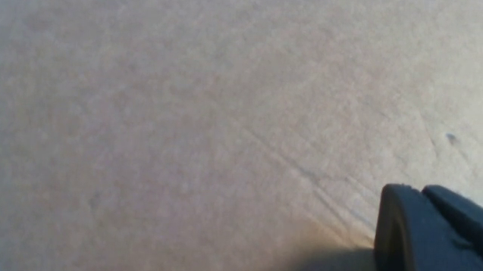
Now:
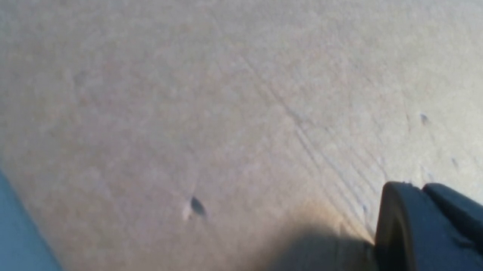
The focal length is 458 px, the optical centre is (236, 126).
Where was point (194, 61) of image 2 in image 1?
[200, 149]
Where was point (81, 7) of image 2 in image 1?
[86, 130]
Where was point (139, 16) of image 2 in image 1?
[141, 120]
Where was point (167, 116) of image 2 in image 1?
[182, 214]
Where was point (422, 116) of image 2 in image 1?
[449, 136]
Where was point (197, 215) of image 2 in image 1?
out of view
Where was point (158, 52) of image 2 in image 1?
[163, 151]
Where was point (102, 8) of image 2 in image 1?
[106, 124]
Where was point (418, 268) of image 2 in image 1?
on the gripper
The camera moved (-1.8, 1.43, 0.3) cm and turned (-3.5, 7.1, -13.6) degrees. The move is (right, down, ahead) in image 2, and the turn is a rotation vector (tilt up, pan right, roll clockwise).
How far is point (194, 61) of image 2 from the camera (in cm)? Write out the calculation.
Same point in image 1: (200, 149)
Lens distortion: small
With the camera's turn undone = (200, 149) rotated by (3.5, -7.1, 13.6) degrees = (141, 105)
Shift in x = 141 - 194 = -53 px
Pixels from centre = 141 - 236 = -95 px
Depth = (focal length × move right - pixels from centre × move ahead) / shift = (458 × (-1.8) - (-95) × 0.3) / (-53) = (-824.4 - (-28.5)) / (-53) = -795.9 / (-53) = 15.0 cm
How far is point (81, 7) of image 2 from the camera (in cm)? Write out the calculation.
Same point in image 1: (86, 130)
Lens distortion: small
With the camera's turn undone = (86, 130) rotated by (3.5, -7.1, 13.6) degrees = (27, 57)
Shift in x = 27 - 81 = -54 px
Pixels from centre = 27 - 236 = -209 px
Depth = (focal length × move right - pixels from centre × move ahead) / shift = (458 × (-1.8) - (-209) × 0.3) / (-54) = (-824.4 - (-62.7)) / (-54) = -761.7 / (-54) = 14.1 cm
